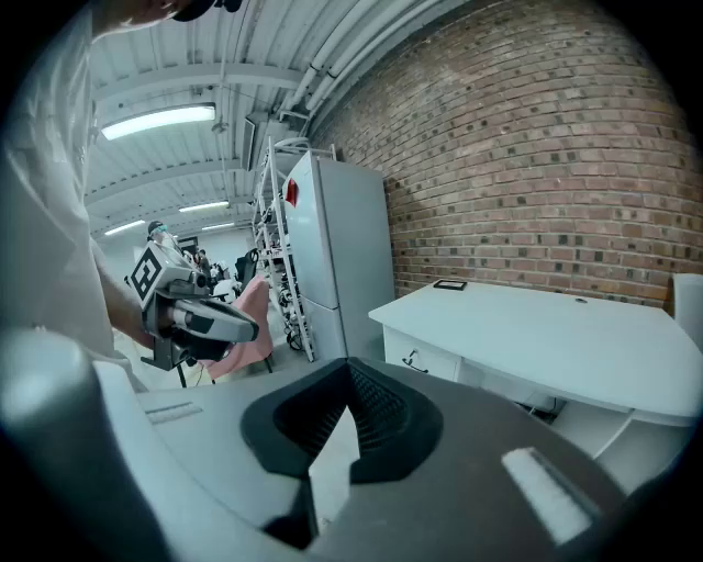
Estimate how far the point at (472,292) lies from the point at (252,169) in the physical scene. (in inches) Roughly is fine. 148 inches.
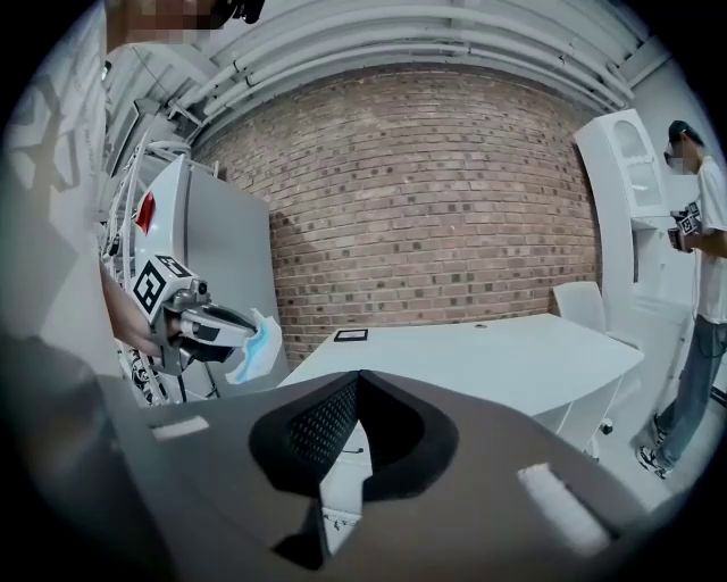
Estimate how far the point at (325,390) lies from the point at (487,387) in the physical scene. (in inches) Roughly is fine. 18 inches.
